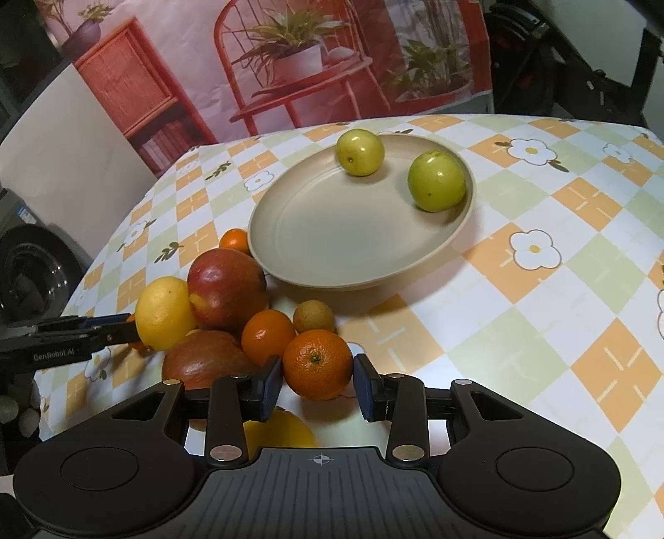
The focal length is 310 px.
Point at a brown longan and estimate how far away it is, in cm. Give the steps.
Pixel: (313, 316)
Opposite edges: (293, 317), (334, 315)
Span in the image = √((334 − 293)² + (317 − 315)²) = 41 px
True span ≈ 2.6 cm
Depth = focal length × true span ÷ span in the image = 310 × 2.6 ÷ 41 = 19.7 cm
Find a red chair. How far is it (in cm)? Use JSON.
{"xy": [292, 86], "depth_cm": 74.6}
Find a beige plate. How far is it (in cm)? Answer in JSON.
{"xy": [332, 232], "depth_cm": 26.1}
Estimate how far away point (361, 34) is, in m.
0.672
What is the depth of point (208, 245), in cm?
33.0
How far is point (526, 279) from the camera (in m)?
0.174
